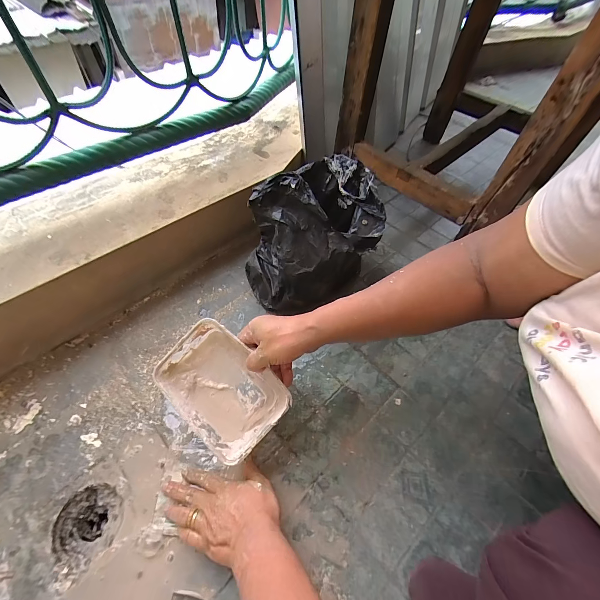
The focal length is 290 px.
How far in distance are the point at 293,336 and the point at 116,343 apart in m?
0.370

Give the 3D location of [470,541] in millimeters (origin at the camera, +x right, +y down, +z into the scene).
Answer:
(220, 311, 375)

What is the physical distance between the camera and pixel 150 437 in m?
0.432

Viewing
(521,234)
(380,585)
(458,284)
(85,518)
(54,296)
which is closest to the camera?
(521,234)

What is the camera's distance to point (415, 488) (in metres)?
0.407

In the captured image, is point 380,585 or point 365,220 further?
point 365,220

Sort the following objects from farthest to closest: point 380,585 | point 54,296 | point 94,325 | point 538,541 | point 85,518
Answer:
point 94,325 → point 54,296 → point 85,518 → point 380,585 → point 538,541

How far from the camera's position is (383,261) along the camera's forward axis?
661mm

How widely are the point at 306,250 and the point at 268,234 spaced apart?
10.0cm

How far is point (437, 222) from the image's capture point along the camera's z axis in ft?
2.478

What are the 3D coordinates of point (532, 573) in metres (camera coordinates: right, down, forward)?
(0.122, 0.143, 0.152)

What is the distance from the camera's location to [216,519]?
33.6 centimetres

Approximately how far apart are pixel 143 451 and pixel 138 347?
17.6 cm

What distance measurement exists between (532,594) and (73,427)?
546 millimetres

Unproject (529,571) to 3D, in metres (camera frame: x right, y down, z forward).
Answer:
(0.121, 0.144, 0.154)

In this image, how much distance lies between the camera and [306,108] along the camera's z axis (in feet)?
2.052

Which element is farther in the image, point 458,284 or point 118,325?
point 118,325

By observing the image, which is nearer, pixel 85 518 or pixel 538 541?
pixel 538 541

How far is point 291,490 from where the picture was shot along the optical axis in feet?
1.310

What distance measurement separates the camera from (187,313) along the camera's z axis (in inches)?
22.16

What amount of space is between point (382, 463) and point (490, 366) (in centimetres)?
27.4

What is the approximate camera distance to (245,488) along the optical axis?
0.354 m

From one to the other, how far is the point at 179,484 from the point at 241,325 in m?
0.260
